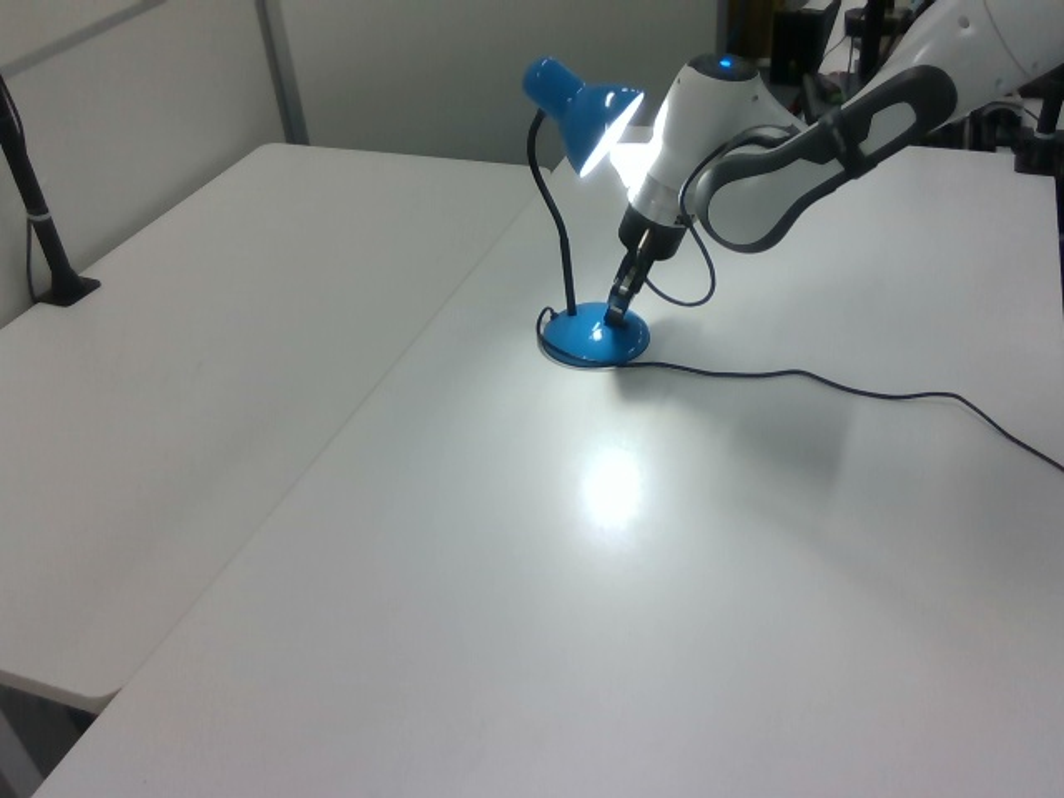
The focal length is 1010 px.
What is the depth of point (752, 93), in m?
1.019
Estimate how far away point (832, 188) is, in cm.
94.6
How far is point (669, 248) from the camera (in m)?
1.157
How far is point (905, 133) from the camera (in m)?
0.902
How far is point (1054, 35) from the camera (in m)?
0.846
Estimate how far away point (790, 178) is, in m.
0.949
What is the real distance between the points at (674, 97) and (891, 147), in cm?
23.5
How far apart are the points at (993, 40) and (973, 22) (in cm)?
2.3
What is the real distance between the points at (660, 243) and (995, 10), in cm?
40.9
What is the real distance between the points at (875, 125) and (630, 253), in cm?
33.3
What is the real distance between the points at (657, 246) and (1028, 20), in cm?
43.2
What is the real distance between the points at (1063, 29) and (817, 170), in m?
0.223
